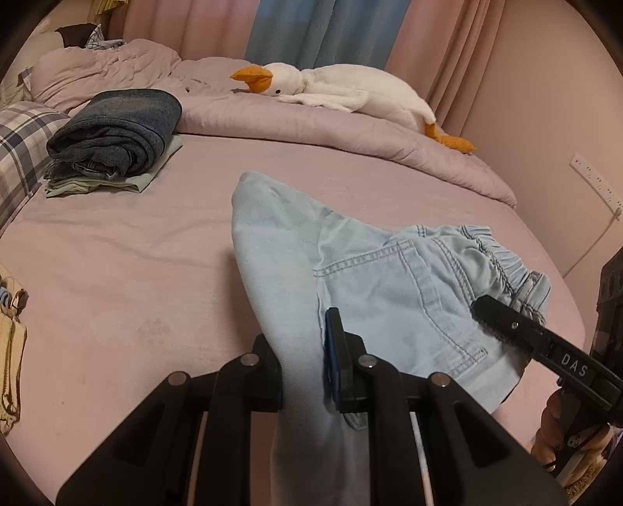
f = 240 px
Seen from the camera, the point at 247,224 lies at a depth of 5 inches.
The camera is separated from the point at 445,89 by 43 inches.
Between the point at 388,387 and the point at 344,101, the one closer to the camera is the point at 388,387.
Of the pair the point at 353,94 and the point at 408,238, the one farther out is the point at 353,94.
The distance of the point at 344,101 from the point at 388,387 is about 28 inches.
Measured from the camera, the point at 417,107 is 26 inches away.
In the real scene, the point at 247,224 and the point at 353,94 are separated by 27 inches, point to point.
